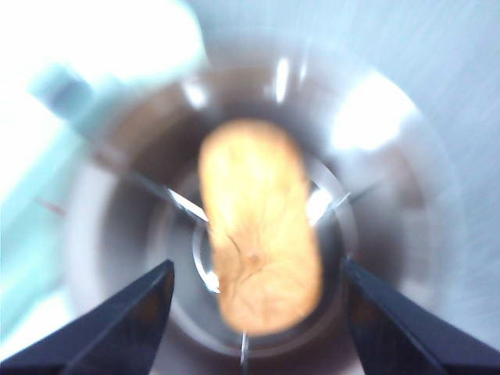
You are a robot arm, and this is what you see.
up-down alignment to the orange-brown potato, tool frame - Up by 0.7 centimetres.
TCP advance needed to reach the orange-brown potato - 2.0 centimetres.
